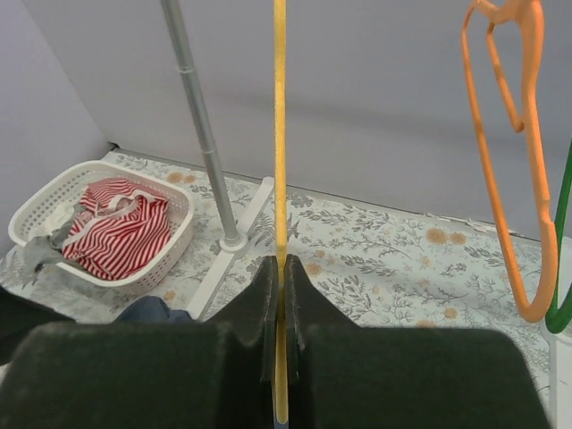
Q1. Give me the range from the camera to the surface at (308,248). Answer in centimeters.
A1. 70 cm.

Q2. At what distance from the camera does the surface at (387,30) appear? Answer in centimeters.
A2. 52 cm or so.

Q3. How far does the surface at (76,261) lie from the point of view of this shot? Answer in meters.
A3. 0.64 m, roughly.

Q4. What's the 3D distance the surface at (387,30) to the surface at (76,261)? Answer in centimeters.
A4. Best guess: 66 cm.

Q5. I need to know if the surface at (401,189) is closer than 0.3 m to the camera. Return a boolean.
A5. False

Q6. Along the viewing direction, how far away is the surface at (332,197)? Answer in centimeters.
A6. Roughly 78 cm.

